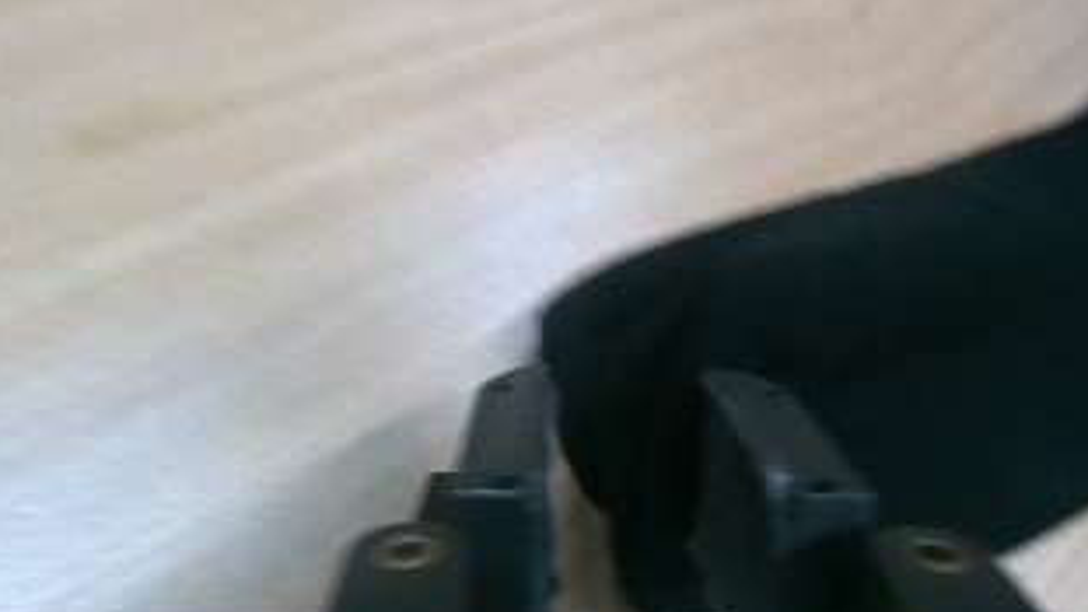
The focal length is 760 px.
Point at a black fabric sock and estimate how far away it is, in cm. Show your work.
Position in the image: (1016, 312)
Edge pixels: (909, 178), (1061, 516)
Apparent size = √((1061 − 909)² + (516 − 178)²) = 371 px
Real size ≈ 7.7 cm
Distance from the camera = focal length × real size ÷ apparent size = 760 × 7.7 ÷ 371 = 15.8 cm
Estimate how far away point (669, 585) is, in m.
0.11
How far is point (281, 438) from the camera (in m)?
0.12
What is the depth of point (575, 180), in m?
0.15
